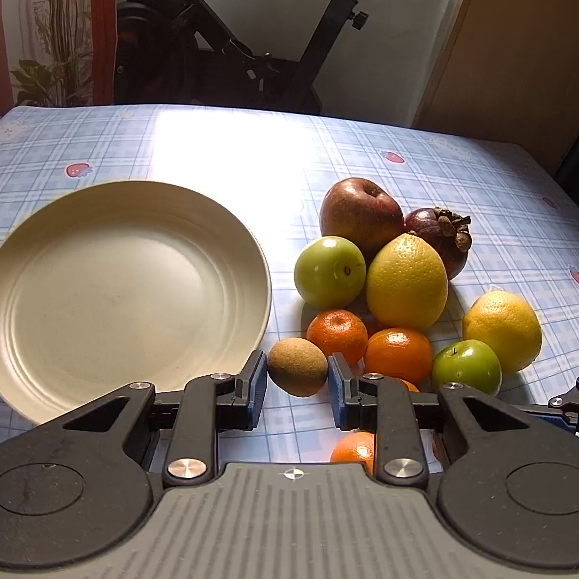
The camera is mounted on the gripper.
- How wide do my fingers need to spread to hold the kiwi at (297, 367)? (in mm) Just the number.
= 26
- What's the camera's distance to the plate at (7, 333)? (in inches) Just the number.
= 6.8
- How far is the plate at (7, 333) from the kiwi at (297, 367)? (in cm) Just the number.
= 18.0
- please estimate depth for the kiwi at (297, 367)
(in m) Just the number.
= 0.142
